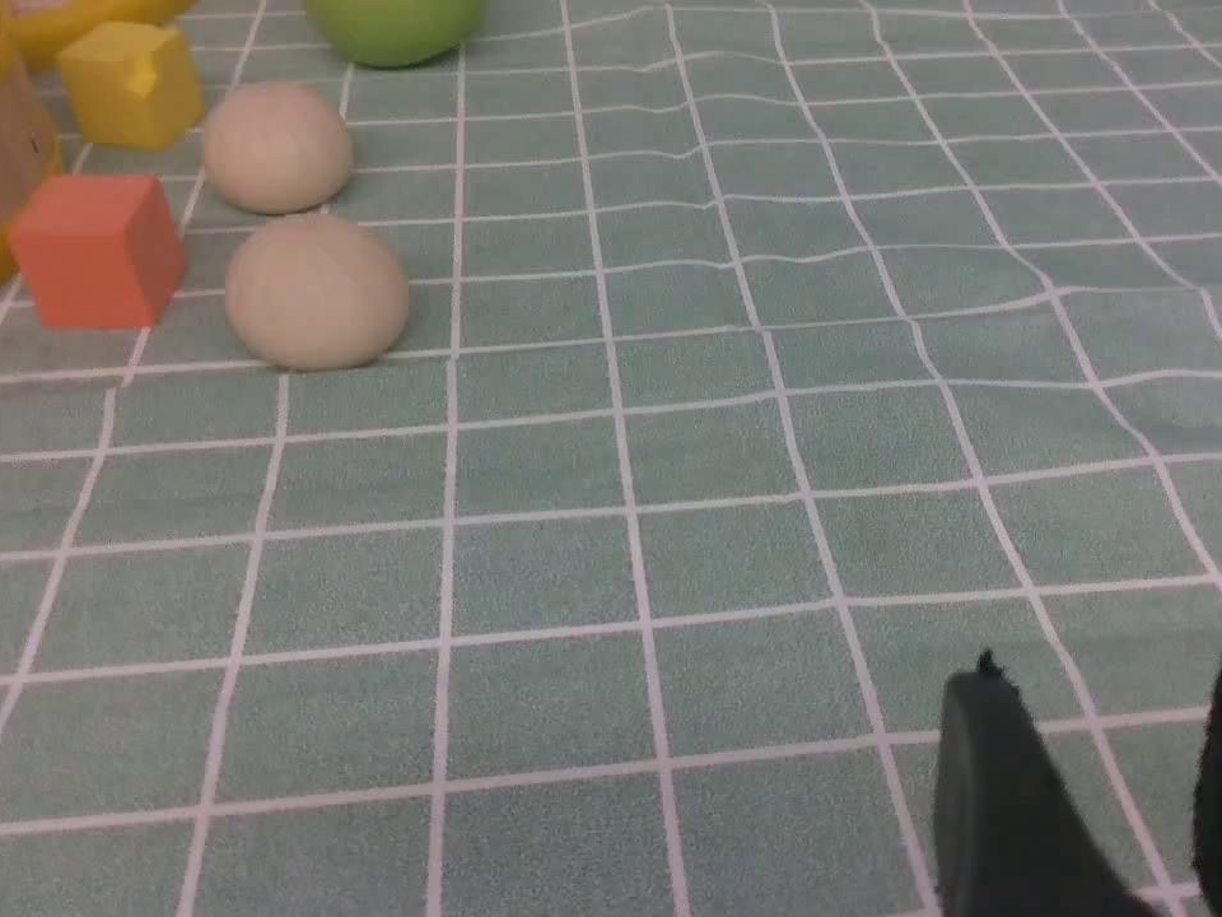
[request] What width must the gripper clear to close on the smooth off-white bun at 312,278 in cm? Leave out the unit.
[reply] 5.3
